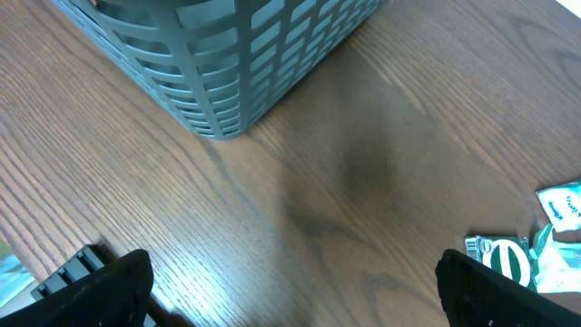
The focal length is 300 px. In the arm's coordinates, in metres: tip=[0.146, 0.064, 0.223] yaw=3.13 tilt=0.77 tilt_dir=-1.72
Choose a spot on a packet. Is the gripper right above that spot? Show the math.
Packet: pixel (559, 198)
Where the gripper would land: (262, 260)
Offset right in the picture ≈ 0.358 m
Offset up in the picture ≈ 0.076 m
Picture right, in the arm's axes = (cos(yaw), sin(yaw)) = (cos(3.13), sin(3.13)) = (-1.000, 0.012)
Picture up, in the arm's axes = (-sin(yaw), cos(yaw)) = (-0.012, -1.000)
Move = offset right × picture right + offset up × picture up = 0.358 × (-1.000, 0.012) + 0.076 × (-0.012, -1.000) = (-0.359, -0.072) m
Target = tip + move = (0.146, 0.064) + (-0.359, -0.072) = (-0.213, -0.008) m
Distance to move = √((-0.359)² + (-0.072)²) = 0.366 m
Lined up (within 0.02 m)? 0.366 ≥ 0.02, so no
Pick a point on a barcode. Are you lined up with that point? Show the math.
Barcode: pixel (470, 243)
Where the gripper would land: (262, 260)
Offset right in the picture ≈ 0.239 m
Offset up in the picture ≈ 0.021 m
Picture right, in the arm's axes = (cos(yaw), sin(yaw)) = (cos(3.13), sin(3.13)) = (-1.000, 0.012)
Picture up, in the arm's axes = (-sin(yaw), cos(yaw)) = (-0.012, -1.000)
Move = offset right × picture right + offset up × picture up = 0.239 × (-1.000, 0.012) + 0.021 × (-0.012, -1.000) = (-0.239, -0.018) m
Target = tip + move = (0.146, 0.064) + (-0.239, -0.018) = (-0.093, 0.046) m
Distance to move = √((-0.239)² + (-0.018)²) = 0.240 m
Lined up (within 0.02 m)? 0.240 ≥ 0.02, so no
